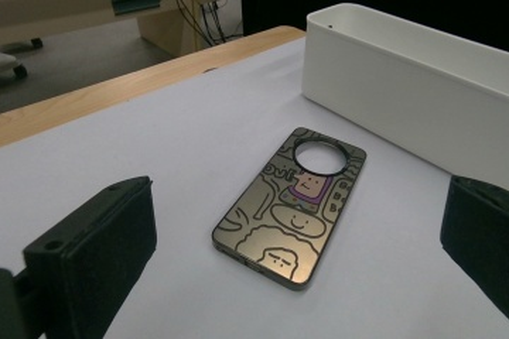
**Question:** Give a pixel on the case, and its distance along the optical axis in inches. Write missing for anything that's not in the picture.
**Answer:** 291,205, 9.7 in

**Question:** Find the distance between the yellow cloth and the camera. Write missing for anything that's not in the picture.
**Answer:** missing

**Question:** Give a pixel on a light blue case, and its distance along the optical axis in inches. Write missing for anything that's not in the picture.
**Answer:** missing

